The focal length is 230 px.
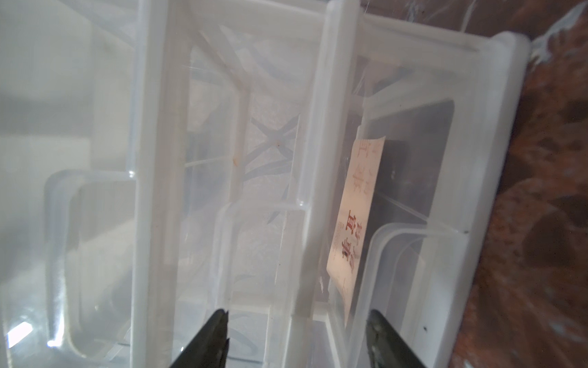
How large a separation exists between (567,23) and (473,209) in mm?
64

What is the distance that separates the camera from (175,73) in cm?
9.3

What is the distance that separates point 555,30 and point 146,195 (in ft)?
0.513

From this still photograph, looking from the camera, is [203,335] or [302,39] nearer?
[203,335]

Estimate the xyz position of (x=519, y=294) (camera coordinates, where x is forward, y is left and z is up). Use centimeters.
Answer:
(7.8, -7.7, -3.5)

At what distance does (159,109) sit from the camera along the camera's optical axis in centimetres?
8.7

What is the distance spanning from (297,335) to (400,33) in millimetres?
127

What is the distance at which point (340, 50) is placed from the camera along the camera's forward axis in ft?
0.280

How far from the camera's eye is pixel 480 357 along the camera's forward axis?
8.9 centimetres

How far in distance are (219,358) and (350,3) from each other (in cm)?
12.9

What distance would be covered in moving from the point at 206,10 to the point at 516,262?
0.149m

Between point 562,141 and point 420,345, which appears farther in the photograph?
point 420,345

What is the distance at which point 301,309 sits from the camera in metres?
0.095

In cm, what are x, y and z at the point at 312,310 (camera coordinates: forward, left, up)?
(9.6, -0.8, -4.9)

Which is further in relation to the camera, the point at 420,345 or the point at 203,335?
the point at 420,345

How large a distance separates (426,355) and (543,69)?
0.396 ft

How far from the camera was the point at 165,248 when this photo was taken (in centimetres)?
10.3

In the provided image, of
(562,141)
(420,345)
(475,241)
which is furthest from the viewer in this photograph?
(420,345)

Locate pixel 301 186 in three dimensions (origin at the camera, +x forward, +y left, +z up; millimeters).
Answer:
(95, -3, -1)

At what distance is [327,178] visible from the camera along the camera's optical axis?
0.089 meters

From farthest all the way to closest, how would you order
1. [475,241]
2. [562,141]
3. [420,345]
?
[420,345] → [475,241] → [562,141]

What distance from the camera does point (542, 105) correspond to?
0.080 meters

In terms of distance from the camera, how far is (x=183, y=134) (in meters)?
0.107
